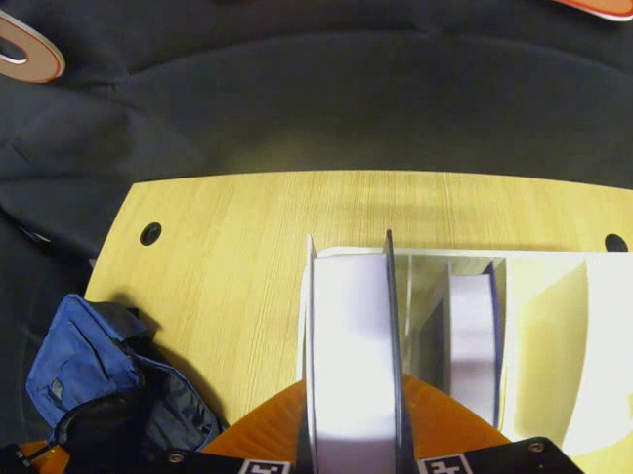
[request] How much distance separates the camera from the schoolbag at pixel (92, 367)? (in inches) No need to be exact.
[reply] 13 in
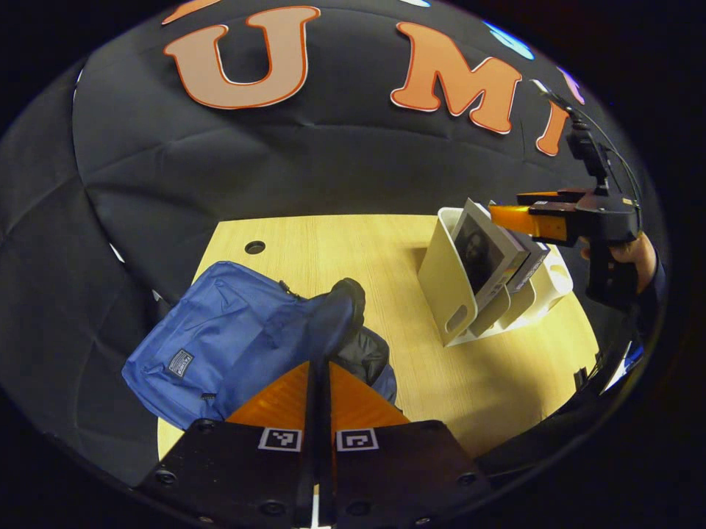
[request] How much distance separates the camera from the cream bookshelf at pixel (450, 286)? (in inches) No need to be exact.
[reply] 16 in
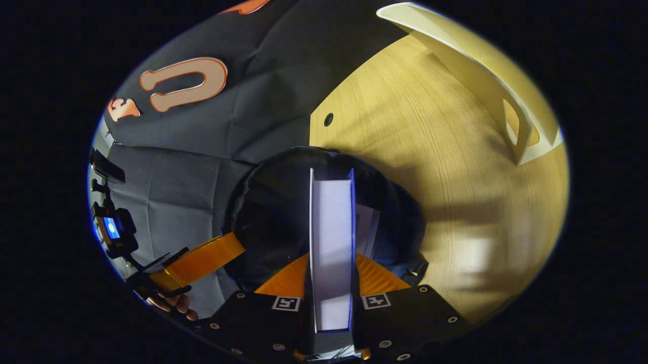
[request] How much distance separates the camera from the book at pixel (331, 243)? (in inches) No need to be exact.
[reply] 5 in
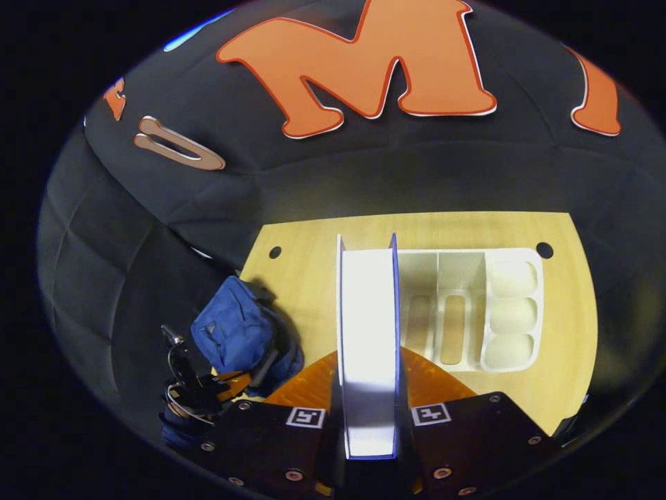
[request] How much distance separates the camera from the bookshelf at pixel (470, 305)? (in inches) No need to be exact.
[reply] 16 in
